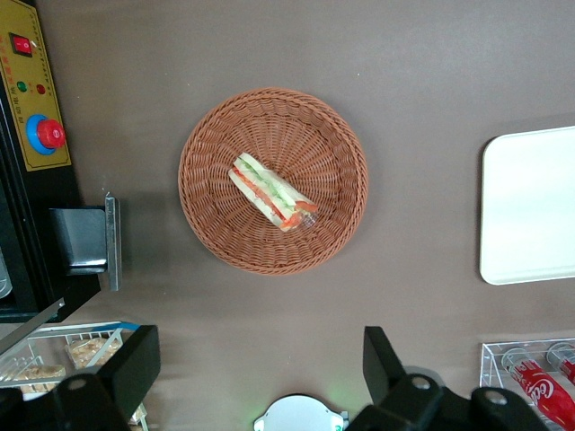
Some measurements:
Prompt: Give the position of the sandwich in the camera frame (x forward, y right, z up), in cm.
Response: (49.5, -2.4, 4.0)

